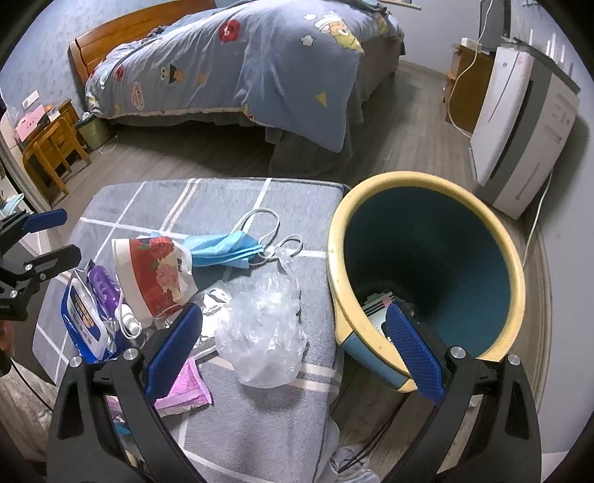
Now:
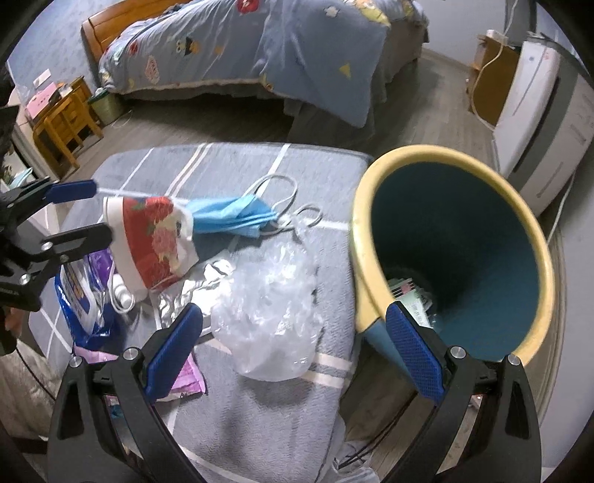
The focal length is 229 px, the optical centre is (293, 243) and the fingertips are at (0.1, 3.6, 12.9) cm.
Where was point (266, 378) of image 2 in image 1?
[263, 385]
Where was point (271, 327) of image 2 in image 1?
[264, 344]
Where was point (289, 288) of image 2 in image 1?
[277, 311]
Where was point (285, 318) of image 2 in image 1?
[275, 336]
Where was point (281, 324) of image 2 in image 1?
[272, 340]
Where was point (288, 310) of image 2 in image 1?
[276, 330]
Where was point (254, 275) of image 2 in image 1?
[248, 303]
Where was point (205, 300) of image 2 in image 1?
[207, 325]
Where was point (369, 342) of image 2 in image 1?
[348, 352]
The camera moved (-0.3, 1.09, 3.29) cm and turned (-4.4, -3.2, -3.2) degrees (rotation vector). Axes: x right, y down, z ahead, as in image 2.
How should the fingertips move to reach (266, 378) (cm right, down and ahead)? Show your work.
Same point in image 1: (263, 385)
Lens distortion: too large to triangulate
Depth by eye ≈ 11.9 cm
Right of the camera ≈ -1.6 cm
Down from the camera ≈ 8.0 cm
Offset = (right, down, depth) − fingertips = (-1.6, 8.0, 11.9) − (0.1, 3.6, 12.9) = (-1.7, 4.4, -1.0) cm
If I closed now, would that point be between the fingertips? no
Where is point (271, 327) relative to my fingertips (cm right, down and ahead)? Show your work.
Same point in image 1: (264, 344)
Lens distortion: small
With the camera's turn undone = (264, 344) rotated by (4.4, 3.2, 3.2) degrees = (273, 322)
Parallax in y = 322 − 327 = -5 px, too small to triangulate
Depth by eye ≈ 12.5 cm
Right of the camera ≈ -1.3 cm
Down from the camera ≈ 4.8 cm
Offset = (right, down, depth) − fingertips = (-1.3, 4.8, 12.5) − (0.1, 3.6, 12.9) = (-1.4, 1.2, -0.4) cm
If I closed now, would that point be between the fingertips? maybe
